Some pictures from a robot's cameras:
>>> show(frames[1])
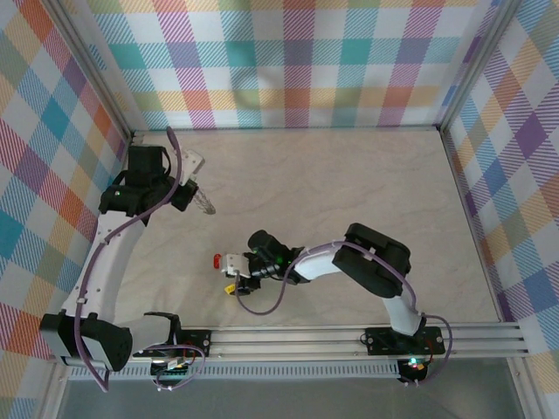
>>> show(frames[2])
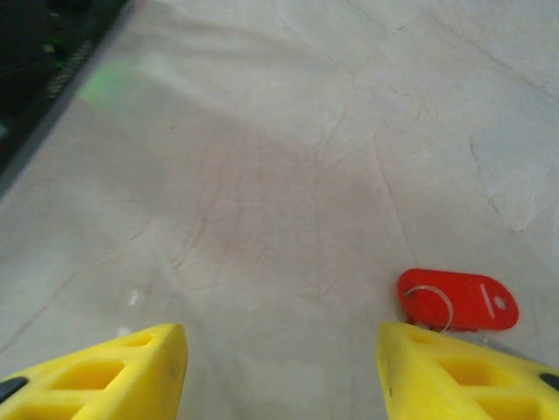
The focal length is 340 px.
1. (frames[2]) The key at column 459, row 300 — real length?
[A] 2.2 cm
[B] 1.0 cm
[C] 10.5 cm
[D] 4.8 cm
D
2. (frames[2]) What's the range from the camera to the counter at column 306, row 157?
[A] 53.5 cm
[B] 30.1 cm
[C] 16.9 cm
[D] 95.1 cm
C
